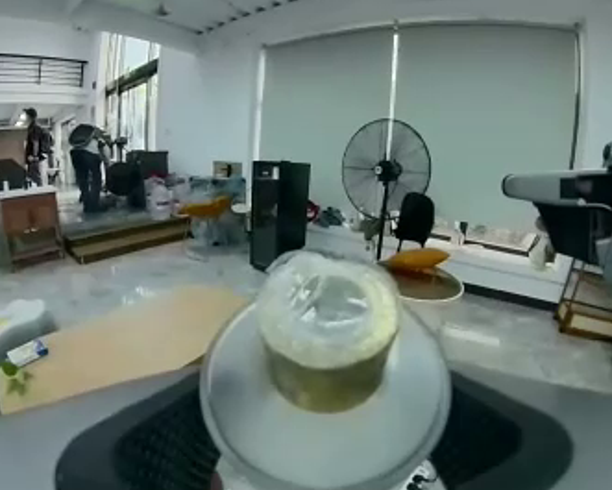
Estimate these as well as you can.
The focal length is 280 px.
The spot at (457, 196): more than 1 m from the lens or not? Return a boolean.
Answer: true
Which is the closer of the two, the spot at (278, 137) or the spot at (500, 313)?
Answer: spot at (500, 313)
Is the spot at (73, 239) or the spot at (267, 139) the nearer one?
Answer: spot at (73, 239)
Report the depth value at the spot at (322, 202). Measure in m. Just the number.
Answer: 3.33
